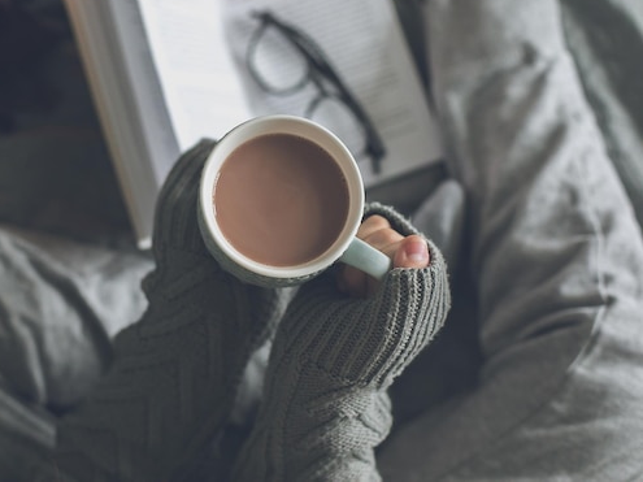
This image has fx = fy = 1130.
Operator: What's the 3D distance the glasses frame at (313, 76) to the glasses lens at (277, 61)? Use meters.
Robot: 0.028
Operator: The glasses frame at (313, 76) — real length? Use meters.
Robot: 0.134
Operator: Find the distance between the glasses frame at (313, 76) and the camera. Use meters.
Robot: 0.794
Operator: Looking at the picture, what's the actual width of the glasses lens at (277, 61)? Use meters.
Robot: 0.048
